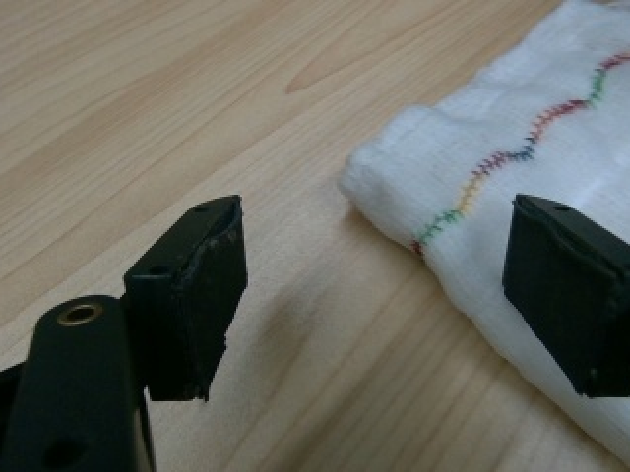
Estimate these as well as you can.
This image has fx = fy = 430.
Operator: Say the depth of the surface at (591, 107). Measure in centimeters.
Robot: About 12.6 cm.
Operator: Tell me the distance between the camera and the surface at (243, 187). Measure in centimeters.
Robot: 13.7 cm.
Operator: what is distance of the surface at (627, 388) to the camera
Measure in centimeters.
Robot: 6.9 cm.
